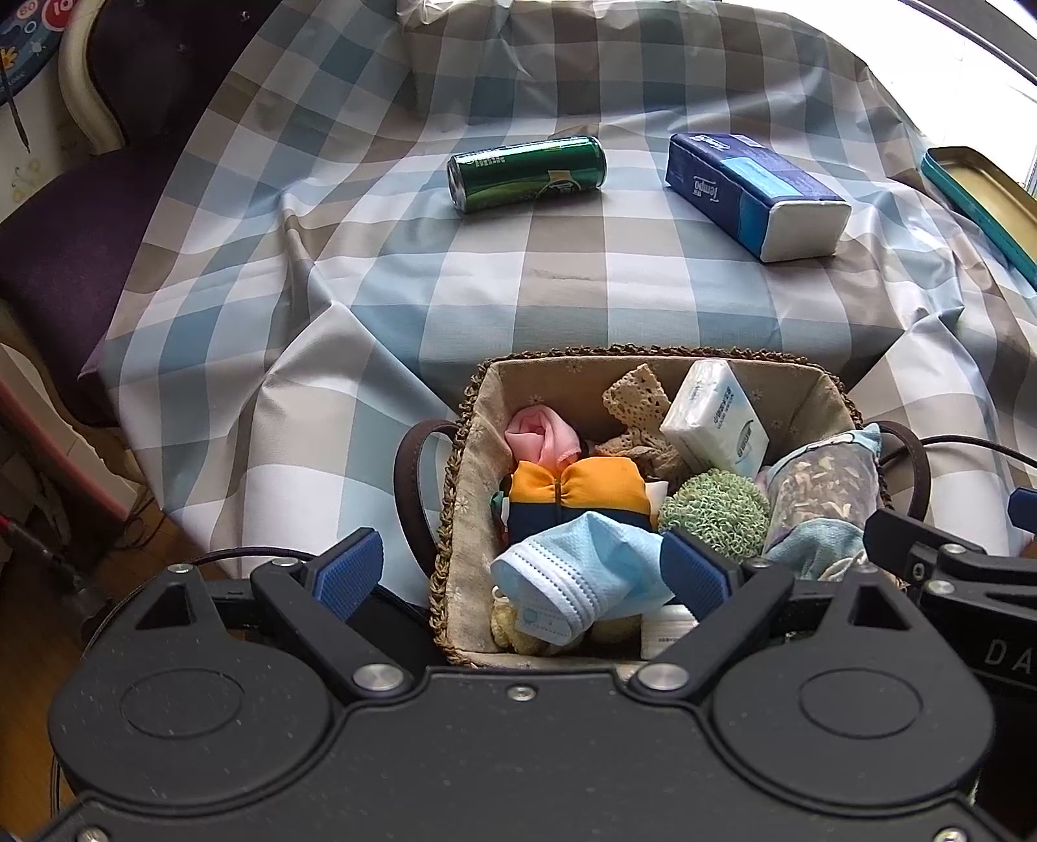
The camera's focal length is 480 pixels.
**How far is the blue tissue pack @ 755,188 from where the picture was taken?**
I'd estimate 13 in.

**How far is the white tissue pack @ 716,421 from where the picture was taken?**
I'd estimate 10 in.

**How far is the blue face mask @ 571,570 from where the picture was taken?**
I'd estimate 7 in.

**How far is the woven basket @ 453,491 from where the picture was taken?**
I'd estimate 10 in.

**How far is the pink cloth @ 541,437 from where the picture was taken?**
I'd estimate 11 in.

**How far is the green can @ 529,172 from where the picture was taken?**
I'd estimate 16 in.

